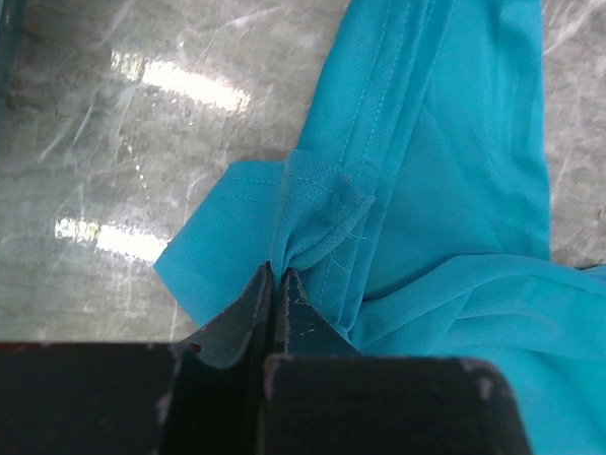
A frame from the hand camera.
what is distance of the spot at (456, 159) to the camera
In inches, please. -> The depth is 8.1 in.
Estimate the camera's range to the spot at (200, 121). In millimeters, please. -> Roughly 182 mm from the viewpoint.
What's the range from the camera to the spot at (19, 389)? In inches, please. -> Roughly 1.2 in.
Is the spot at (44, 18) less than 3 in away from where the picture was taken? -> No.
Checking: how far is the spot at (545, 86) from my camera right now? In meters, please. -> It's about 0.209 m away.
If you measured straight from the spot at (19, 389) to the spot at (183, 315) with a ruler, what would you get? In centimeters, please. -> Just about 17.5 cm.
